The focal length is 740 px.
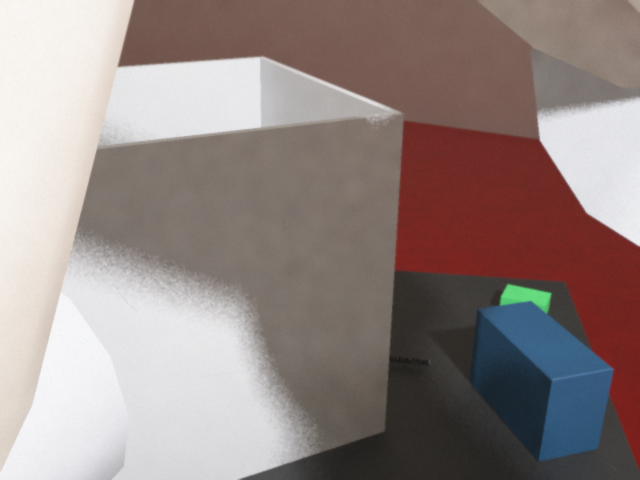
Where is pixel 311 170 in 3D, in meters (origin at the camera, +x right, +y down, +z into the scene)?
(-0.005, -0.038, 0.405)

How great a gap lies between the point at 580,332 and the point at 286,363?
0.305 m

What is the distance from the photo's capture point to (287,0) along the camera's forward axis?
427.2 centimetres

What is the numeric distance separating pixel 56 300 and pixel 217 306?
21.0 centimetres

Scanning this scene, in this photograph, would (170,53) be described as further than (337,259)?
Yes

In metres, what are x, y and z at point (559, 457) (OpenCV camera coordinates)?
(0.156, 0.142, 0.484)

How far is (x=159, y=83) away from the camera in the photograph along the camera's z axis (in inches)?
21.50

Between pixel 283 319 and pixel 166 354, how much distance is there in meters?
0.070

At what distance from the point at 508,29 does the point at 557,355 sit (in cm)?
355.9

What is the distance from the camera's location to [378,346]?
0.475 meters

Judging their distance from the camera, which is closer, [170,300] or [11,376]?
[11,376]

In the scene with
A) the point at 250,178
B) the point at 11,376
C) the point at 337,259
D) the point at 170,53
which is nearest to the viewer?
the point at 11,376

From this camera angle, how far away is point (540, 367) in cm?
46.7

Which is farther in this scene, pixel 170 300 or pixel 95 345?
pixel 170 300

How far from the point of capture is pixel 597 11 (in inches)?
6.49

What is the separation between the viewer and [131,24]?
4.855 metres

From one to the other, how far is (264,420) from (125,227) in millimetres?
158

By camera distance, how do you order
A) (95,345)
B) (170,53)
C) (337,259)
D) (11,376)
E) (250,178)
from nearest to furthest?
(11,376), (95,345), (250,178), (337,259), (170,53)

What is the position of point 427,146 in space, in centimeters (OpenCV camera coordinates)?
(53.8, -46.8, 372.2)

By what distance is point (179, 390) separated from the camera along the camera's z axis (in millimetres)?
417

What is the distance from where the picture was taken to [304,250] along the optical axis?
42.2cm

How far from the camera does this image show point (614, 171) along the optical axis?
200 millimetres

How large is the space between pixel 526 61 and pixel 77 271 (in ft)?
12.189
